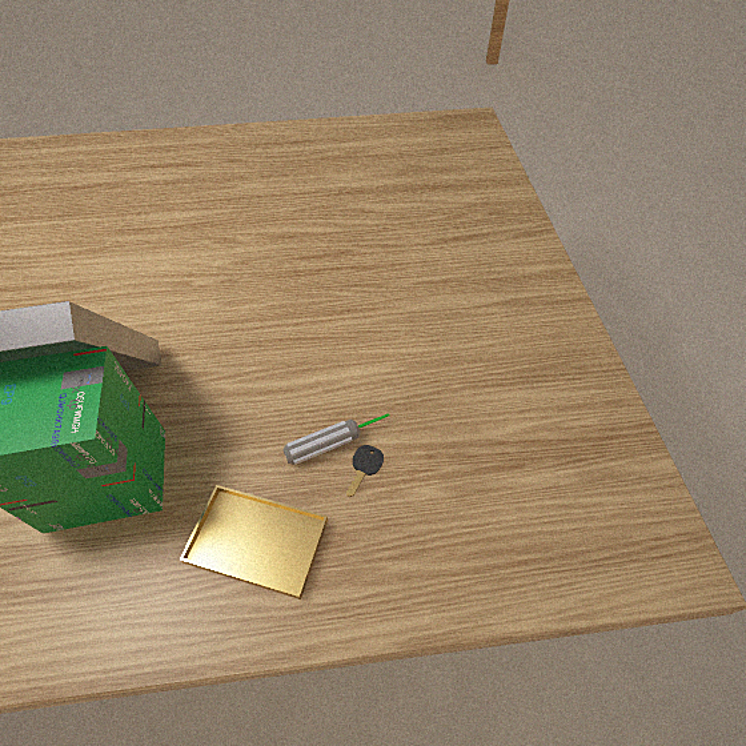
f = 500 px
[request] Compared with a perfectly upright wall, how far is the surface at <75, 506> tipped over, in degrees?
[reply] 0
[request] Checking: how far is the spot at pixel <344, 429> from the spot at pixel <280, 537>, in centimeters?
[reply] 10.9
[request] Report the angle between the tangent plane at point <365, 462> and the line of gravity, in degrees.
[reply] 90
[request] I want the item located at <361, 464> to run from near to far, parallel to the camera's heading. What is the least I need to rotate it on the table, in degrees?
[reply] 27
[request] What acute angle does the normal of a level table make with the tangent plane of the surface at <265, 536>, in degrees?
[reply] 90
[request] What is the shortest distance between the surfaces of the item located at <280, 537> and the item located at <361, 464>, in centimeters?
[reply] 2.7
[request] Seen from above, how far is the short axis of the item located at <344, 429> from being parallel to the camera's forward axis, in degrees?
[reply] 25
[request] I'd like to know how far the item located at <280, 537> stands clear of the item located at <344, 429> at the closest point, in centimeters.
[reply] 3.7
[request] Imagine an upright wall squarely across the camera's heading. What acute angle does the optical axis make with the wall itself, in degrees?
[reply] 36
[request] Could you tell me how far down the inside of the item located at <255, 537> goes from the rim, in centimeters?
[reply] 0.9
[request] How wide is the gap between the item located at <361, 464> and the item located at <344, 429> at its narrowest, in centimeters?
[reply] 0.8
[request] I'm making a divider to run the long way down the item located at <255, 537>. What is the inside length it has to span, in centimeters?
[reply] 9.9
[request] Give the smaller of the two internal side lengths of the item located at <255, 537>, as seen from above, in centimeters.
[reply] 6.3
